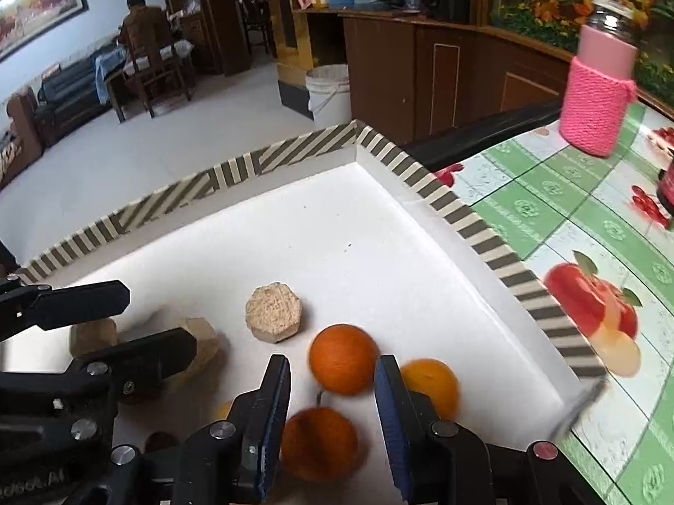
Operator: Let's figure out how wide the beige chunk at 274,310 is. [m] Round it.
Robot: 0.03 metres
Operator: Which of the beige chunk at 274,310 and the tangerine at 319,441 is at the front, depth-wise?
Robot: The tangerine
